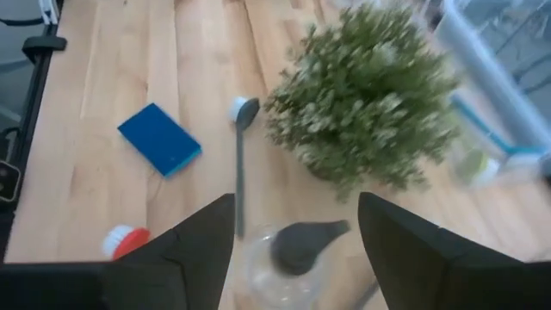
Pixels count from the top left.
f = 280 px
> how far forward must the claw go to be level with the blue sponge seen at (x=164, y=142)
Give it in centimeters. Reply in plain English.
Ignoring sideways offset, the blue sponge seen at (x=164, y=142) is ahead of the fingertips along the gripper's pointing direction by 26.4 centimeters.
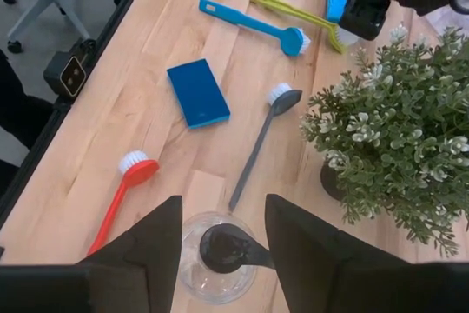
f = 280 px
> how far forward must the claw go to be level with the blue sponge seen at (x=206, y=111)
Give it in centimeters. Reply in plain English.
Ignoring sideways offset, the blue sponge seen at (x=206, y=111) is ahead of the fingertips along the gripper's pointing direction by 30.1 centimeters.
